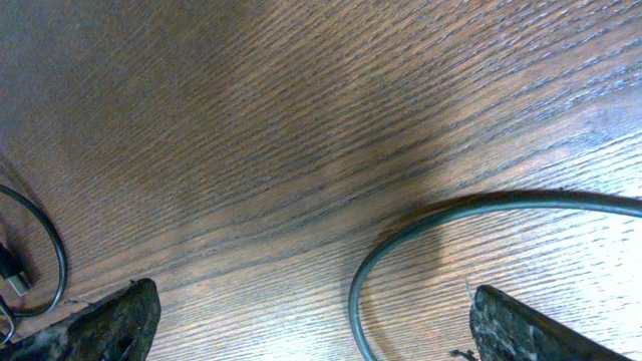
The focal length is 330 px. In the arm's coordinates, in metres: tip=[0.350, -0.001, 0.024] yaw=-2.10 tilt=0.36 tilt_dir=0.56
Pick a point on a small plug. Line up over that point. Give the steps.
Small plug: pixel (23, 287)
Where the gripper would land: (345, 248)
Offset right in the image ≈ -0.205 m
Offset up in the image ≈ -0.061 m
Image right, in the arm's axes = (cos(yaw), sin(yaw)) = (cos(-2.10), sin(-2.10)) = (-0.505, -0.863)
Image up, in the arm's axes = (-sin(yaw), cos(yaw)) = (0.863, -0.505)
Move = offset right * image right + offset up * image up = -0.205 * (-0.505, -0.863) + (-0.061) * (0.863, -0.505) = (0.051, 0.208) m
Goal = tip + move = (0.350, -0.001) + (0.051, 0.208) = (0.401, 0.207) m
Distance to move = sqrt(0.051^2 + 0.208^2) = 0.214 m
Lined up already (within 0.02 m)? 0.214 >= 0.02, so no
